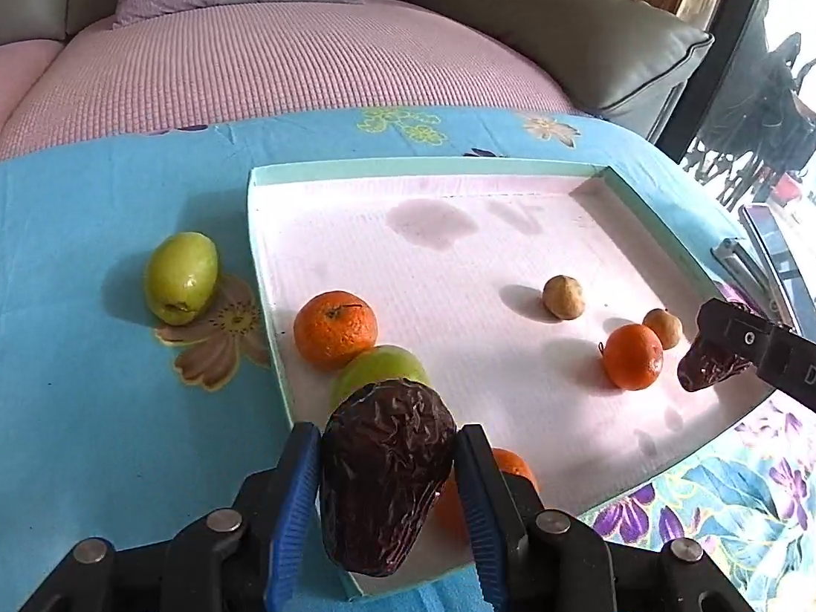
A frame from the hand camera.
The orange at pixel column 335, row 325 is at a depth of 7 inches.
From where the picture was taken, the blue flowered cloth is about 7 inches away.
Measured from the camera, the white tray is 11 inches away.
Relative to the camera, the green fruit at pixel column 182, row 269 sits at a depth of 8 inches.
